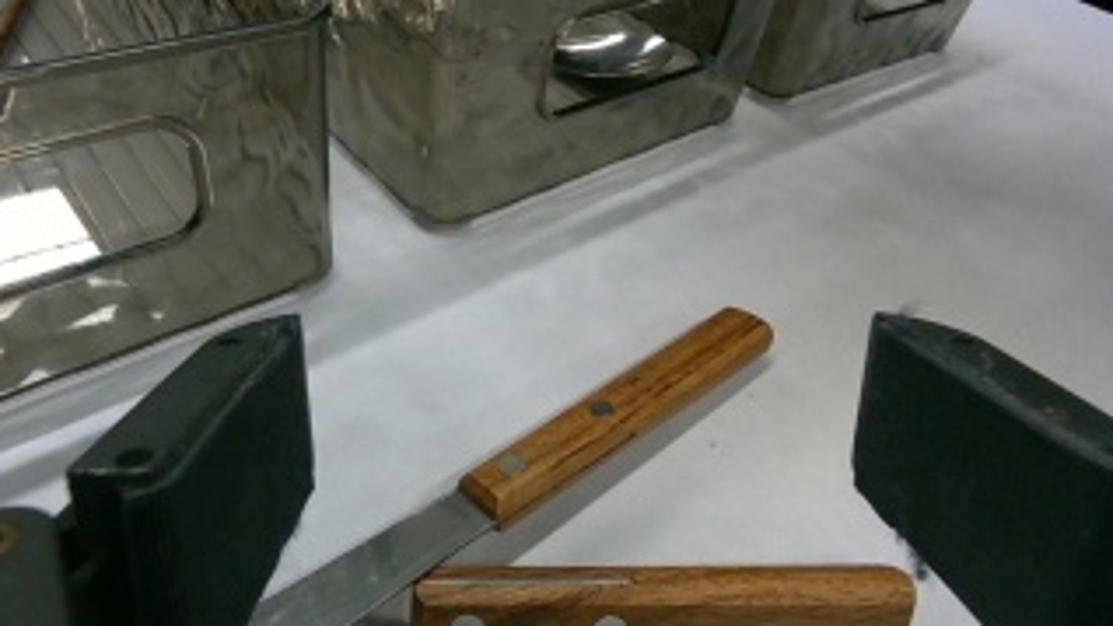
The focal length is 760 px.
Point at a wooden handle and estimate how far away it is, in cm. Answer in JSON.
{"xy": [537, 466], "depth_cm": 15.9}
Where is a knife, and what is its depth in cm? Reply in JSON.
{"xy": [299, 617], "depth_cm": 13.2}
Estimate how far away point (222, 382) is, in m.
0.080
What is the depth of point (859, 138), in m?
0.311
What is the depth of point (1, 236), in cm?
20.4
